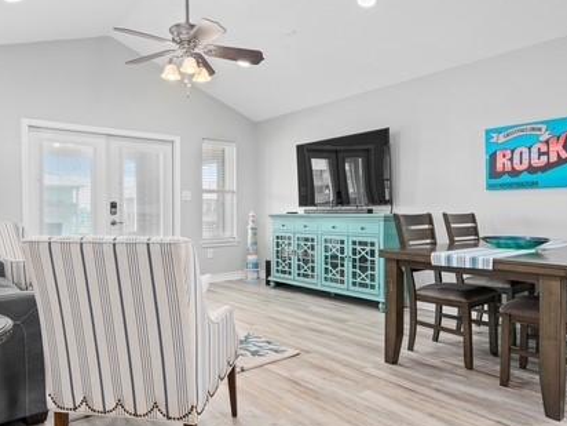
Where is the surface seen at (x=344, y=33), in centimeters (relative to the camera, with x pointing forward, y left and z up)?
(449, -58, 171)

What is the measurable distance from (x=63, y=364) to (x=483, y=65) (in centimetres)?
420

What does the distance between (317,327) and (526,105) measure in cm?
260

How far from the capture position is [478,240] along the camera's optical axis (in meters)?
3.87

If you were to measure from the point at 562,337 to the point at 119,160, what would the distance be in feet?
16.1

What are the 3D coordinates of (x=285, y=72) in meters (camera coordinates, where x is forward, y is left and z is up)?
(5.44, -0.02, 1.63)

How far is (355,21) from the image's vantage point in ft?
14.0

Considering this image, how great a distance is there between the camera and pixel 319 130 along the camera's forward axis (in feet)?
19.5

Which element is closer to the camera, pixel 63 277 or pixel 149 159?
pixel 63 277

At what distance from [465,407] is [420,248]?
1.02m

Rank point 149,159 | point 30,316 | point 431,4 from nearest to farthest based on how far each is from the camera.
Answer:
point 30,316, point 431,4, point 149,159

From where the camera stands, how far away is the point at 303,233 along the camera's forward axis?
5.66m

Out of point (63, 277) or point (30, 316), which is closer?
point (63, 277)

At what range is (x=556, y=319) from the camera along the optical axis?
2.34 meters

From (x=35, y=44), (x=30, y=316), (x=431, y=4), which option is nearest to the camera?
(x=30, y=316)

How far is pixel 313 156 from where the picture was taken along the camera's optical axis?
5.80 meters

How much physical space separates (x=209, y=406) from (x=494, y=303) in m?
1.98

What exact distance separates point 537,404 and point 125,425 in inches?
83.0

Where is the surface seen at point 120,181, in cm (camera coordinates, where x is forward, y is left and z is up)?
(571, 203, 39)

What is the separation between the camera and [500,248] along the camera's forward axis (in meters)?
3.04

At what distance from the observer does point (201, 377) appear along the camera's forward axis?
1.69m

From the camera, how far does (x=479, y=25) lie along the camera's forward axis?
3963 mm

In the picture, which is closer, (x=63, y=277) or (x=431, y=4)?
(x=63, y=277)
